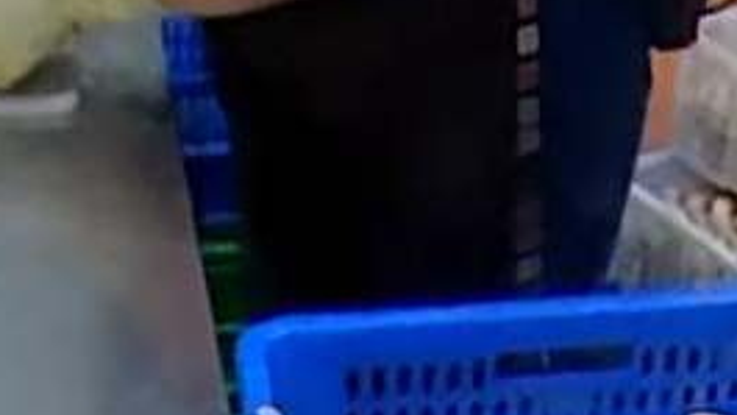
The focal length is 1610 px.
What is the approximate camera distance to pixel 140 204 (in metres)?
0.99

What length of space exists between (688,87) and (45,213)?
985mm

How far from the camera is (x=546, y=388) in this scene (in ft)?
3.29

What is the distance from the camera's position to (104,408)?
78.4 cm

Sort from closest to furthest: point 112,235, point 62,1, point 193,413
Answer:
point 193,413
point 112,235
point 62,1

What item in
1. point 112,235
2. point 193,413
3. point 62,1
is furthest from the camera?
point 62,1

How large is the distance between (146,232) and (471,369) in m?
0.21

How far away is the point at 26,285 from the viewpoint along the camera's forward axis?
0.88m

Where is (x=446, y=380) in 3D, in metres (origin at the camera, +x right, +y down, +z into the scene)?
(0.048, 0.105, 0.988)

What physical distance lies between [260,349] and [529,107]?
21.6cm

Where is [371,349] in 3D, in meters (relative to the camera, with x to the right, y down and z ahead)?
(0.002, 0.084, 0.965)

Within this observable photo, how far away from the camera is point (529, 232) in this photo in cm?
101.5

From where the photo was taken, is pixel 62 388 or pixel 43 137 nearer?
pixel 62 388

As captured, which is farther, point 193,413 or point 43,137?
point 43,137

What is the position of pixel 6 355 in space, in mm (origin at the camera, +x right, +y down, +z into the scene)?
(-176, 72, 816)

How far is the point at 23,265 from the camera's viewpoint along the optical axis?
887 millimetres

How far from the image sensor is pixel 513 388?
999 millimetres

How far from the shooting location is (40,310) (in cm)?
85.2

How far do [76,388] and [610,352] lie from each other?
0.36 meters

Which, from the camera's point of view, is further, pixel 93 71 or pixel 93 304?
pixel 93 71

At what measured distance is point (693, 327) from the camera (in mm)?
1004

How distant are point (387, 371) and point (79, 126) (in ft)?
0.90

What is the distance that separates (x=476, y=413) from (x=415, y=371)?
5.1 centimetres
